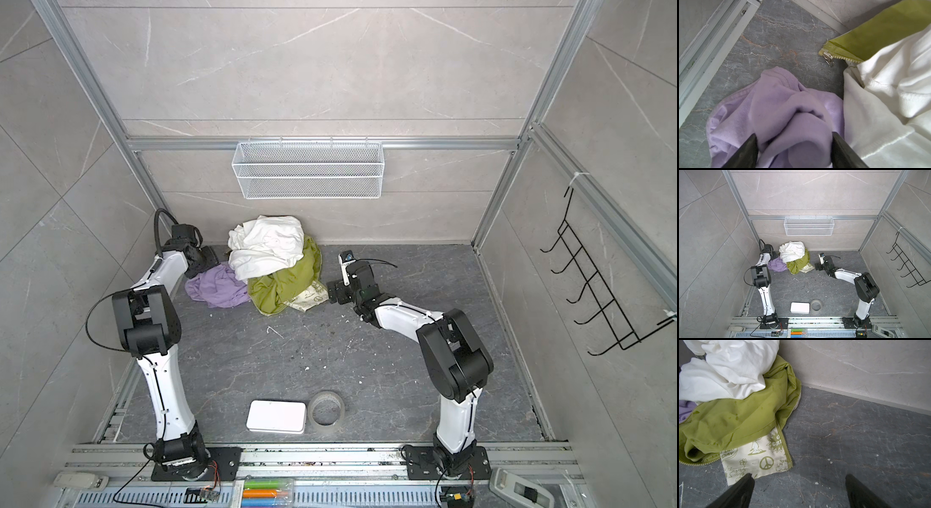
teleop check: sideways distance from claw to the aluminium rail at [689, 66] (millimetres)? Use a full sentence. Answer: The side-to-side move that centers the gripper on the aluminium rail at [689, 66] is 181 mm to the left.
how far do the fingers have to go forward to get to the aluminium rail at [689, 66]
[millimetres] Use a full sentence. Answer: For the fingertips to be even with the aluminium rail at [689, 66], the arm must advance 119 mm.
